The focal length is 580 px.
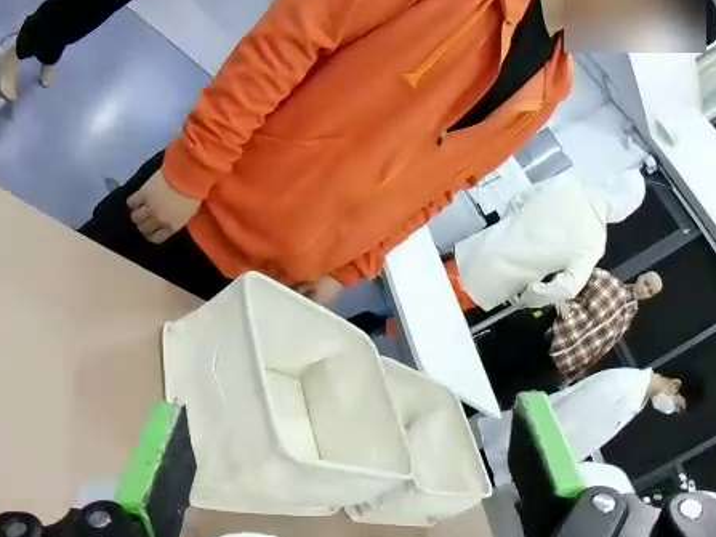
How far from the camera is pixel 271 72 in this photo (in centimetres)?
65.1

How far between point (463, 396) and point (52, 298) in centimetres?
121.3

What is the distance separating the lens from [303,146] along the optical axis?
28.73 inches

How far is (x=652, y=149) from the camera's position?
420.1 centimetres

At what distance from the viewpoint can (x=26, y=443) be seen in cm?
41.5

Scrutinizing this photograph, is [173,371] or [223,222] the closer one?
[173,371]

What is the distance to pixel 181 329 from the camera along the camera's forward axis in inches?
25.23

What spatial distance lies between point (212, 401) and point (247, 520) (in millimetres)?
151

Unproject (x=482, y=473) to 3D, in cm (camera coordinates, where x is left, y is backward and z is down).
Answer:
(-22.0, -95.9, 35.9)

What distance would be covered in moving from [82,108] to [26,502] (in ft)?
6.572

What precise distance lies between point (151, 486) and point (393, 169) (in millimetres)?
687

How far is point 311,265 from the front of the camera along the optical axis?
868 mm

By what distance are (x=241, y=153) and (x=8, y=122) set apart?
140.4cm

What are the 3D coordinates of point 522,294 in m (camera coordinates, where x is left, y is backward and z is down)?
(-0.683, -2.337, 0.108)

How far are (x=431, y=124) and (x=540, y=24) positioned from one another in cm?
21.0

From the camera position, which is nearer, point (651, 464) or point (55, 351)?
point (55, 351)

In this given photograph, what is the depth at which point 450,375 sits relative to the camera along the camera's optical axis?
1.519m

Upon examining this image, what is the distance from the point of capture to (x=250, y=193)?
780mm

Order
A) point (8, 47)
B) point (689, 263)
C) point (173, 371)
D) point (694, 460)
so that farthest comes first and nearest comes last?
point (689, 263) > point (694, 460) > point (8, 47) > point (173, 371)

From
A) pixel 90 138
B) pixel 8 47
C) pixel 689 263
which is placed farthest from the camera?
pixel 689 263

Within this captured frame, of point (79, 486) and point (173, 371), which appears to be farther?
point (173, 371)

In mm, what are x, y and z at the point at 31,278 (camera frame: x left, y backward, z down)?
(323, -512, 11)

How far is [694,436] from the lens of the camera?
11.995 ft
